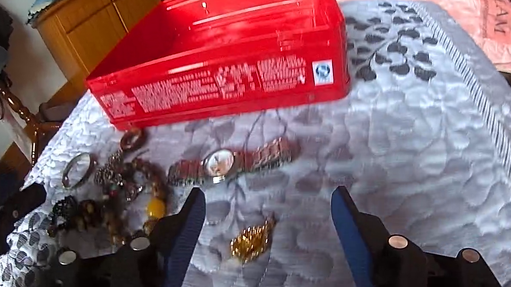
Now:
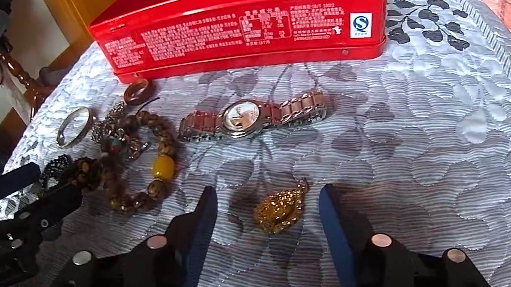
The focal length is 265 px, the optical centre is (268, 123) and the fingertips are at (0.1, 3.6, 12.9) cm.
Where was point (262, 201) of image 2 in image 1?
[237, 235]
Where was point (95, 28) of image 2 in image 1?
[91, 82]
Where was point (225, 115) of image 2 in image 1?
[206, 162]
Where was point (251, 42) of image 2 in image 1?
[226, 95]
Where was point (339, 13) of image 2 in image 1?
[301, 64]
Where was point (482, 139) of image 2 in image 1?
[441, 169]
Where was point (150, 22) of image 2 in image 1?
[138, 79]
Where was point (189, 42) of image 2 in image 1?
[173, 96]
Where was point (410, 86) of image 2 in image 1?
[371, 125]
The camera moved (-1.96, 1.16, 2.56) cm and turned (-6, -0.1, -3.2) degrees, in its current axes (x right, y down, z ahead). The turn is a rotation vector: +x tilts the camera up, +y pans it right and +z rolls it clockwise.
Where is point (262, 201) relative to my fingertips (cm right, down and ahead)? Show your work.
In image 1: (237, 235)
Lens distortion: too large to triangulate
Depth ≈ 13.3 cm
Right of the camera = (x − centre x) × depth ÷ focal length = (262 − 268) × 13.3 ÷ 265 = -0.3 cm
Down from the camera = (y − centre y) × depth ÷ focal length = (201 − 123) × 13.3 ÷ 265 = 3.9 cm
From the fingertips = (right, down, depth) − fingertips = (-0.3, 3.9, 13.3) − (0.1, 3.6, 12.9) = (-0.4, 0.3, 0.4) cm
Between the fingers? yes
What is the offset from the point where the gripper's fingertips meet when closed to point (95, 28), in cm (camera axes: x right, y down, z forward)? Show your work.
In image 1: (91, 82)
Lens distortion: too large to triangulate
Depth ≈ 18.1 cm
Right of the camera ≈ -14.8 cm
Down from the camera ≈ -8.2 cm
From the fingertips = (right, down, depth) − fingertips = (-14.8, -8.2, 18.1) − (0.1, 3.6, 12.9) = (-14.9, -11.8, 5.2) cm
Between the fingers? no
